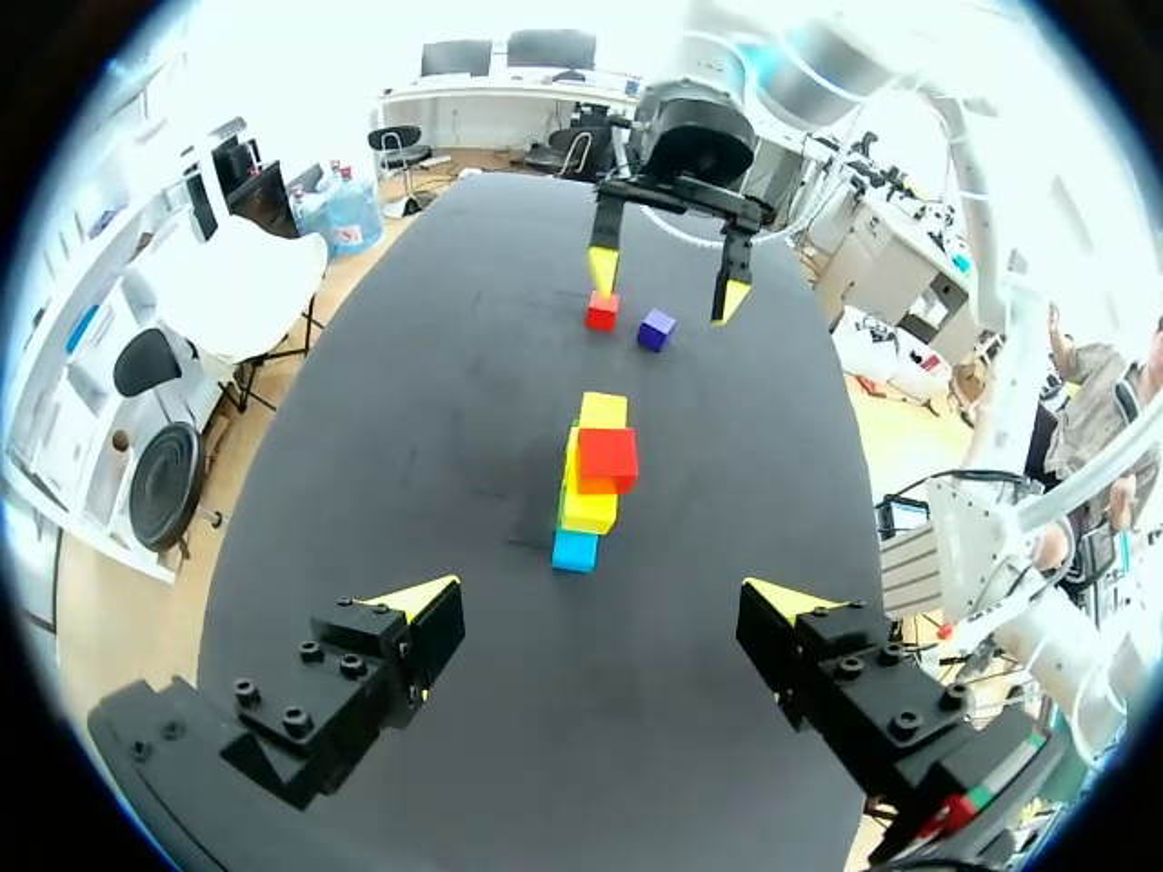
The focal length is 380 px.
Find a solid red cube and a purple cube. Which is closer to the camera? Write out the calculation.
Solid red cube: at (607, 453), depth ≈ 21.4 cm
Purple cube: at (656, 327), depth ≈ 39.3 cm
Depths: 21.4 < 39.3
Closer: solid red cube
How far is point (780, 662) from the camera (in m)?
0.07
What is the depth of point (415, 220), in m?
0.49
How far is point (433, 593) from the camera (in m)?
0.09
